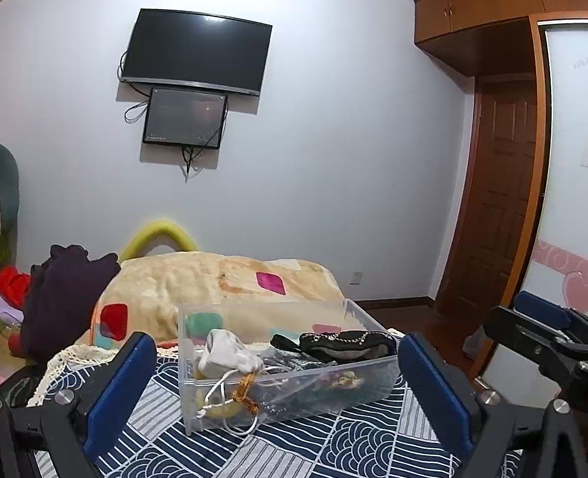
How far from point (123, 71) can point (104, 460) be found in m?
1.532

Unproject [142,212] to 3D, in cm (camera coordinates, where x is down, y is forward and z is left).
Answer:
(-14.7, 138.5, 78.7)

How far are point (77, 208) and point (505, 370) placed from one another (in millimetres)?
2335

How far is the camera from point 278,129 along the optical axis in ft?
5.035

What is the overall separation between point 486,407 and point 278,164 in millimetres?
1603

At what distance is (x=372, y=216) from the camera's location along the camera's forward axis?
1.920 m

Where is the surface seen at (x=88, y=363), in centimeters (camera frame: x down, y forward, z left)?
(16.6, 29.9, 27.6)

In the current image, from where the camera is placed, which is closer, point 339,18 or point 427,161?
point 339,18

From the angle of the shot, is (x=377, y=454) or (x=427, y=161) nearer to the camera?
(x=377, y=454)

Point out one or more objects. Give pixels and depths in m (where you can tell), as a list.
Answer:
- clear plastic bin (302, 384)
- white soft pouch (227, 356): 0.247 m
- beige blanket (220, 287): 0.742 m
- black chained bag (344, 341): 0.320 m
- dark purple garment (62, 296): 0.540 m

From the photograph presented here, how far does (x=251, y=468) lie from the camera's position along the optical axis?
0.207m

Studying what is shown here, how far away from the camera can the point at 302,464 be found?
218mm

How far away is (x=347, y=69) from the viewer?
1570 millimetres

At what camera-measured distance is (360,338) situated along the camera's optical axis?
32.4 centimetres

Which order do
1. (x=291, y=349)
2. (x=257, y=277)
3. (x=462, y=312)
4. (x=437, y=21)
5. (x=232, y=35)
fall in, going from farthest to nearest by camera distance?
(x=462, y=312) → (x=437, y=21) → (x=232, y=35) → (x=257, y=277) → (x=291, y=349)

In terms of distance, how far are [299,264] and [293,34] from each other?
1324 mm

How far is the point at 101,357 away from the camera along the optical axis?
1.047ft

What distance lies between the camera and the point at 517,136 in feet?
5.202
